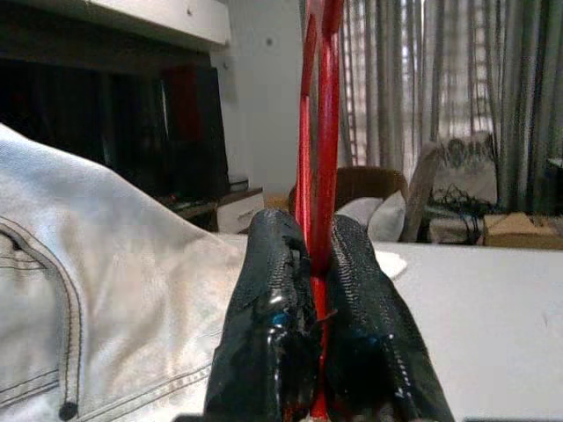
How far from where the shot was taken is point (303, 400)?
62 mm

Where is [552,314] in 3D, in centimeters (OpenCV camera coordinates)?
(39.8, 15.7, 51.3)

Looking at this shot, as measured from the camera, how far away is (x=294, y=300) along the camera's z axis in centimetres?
6.1

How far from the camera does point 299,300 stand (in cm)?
6.2

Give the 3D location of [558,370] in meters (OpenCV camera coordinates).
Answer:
(0.308, 0.181, 0.391)

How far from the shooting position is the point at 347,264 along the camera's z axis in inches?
2.79

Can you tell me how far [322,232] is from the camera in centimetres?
7.3

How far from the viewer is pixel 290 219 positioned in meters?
0.09

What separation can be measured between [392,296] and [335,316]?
1.1 centimetres

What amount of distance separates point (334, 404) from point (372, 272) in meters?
0.03

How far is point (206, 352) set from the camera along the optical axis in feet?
0.99

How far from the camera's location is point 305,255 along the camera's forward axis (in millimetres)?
75

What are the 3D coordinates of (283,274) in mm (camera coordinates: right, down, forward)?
(1, 12, 65)

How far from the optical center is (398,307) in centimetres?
6.4
